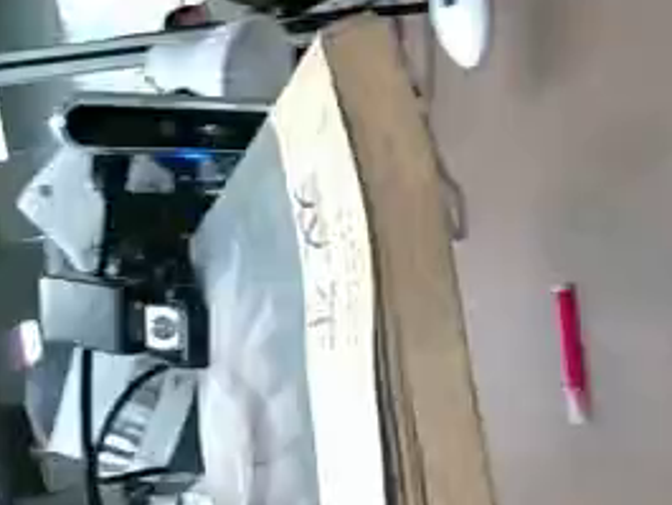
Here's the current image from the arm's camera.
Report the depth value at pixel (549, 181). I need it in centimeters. 92.0
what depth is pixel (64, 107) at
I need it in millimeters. 491
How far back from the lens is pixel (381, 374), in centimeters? 18.6
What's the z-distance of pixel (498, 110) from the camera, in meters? 1.040
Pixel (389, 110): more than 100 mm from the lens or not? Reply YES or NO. YES
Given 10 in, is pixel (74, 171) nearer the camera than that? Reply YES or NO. NO
